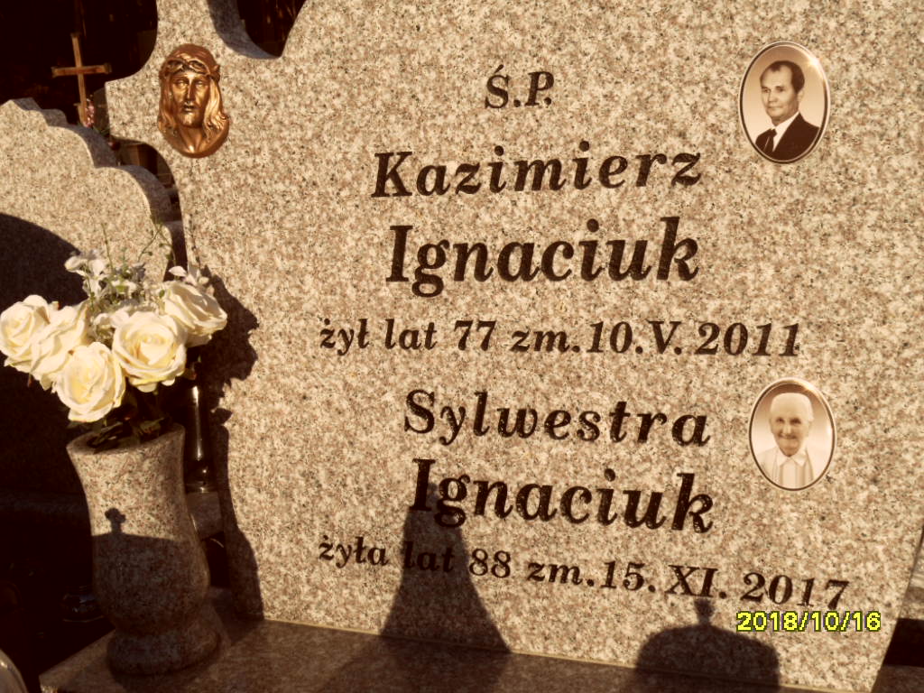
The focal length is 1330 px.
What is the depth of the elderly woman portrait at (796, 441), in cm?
138.3
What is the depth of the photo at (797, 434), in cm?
138.3
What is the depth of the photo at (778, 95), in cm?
132.5
